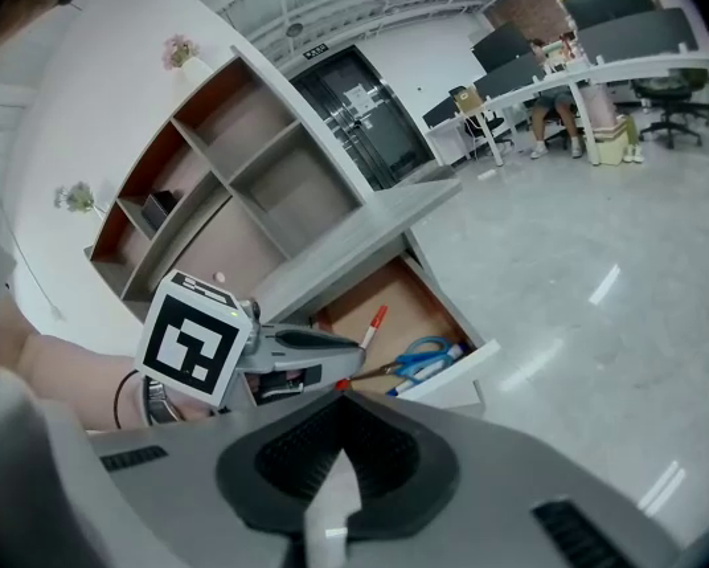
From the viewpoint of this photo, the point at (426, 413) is 7.4 centimetres away.
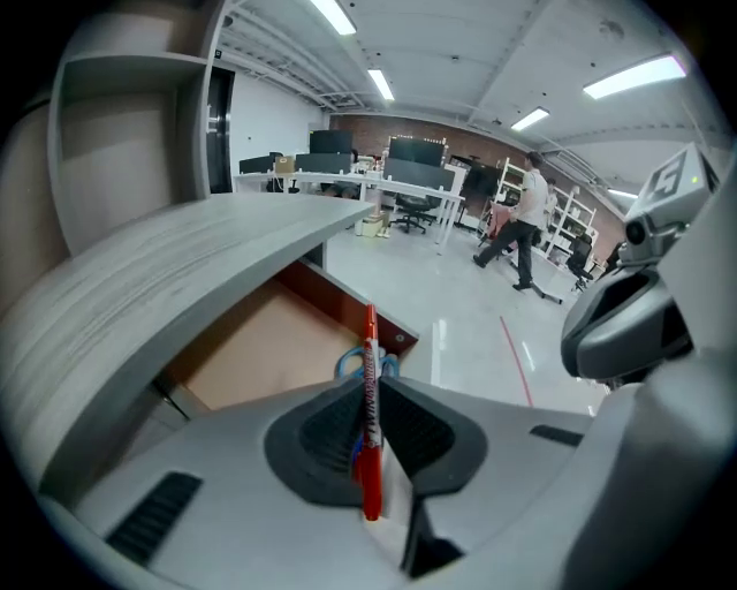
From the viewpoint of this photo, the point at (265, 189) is 287.3 centimetres away.
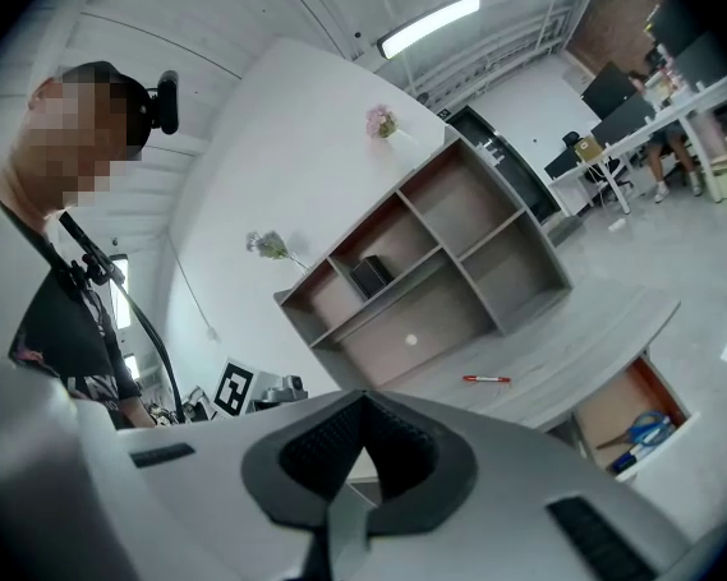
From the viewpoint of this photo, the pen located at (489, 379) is 39.4 centimetres away.
